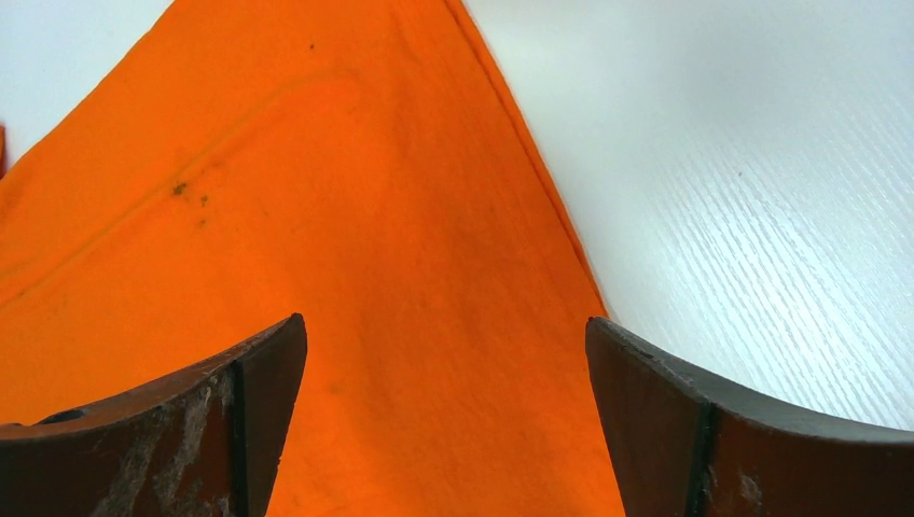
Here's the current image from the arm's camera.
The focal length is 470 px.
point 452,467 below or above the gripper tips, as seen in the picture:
below
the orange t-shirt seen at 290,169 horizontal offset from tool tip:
9.6 cm to the left
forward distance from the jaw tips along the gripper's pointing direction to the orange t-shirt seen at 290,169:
14.3 cm
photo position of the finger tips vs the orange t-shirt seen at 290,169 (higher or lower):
lower
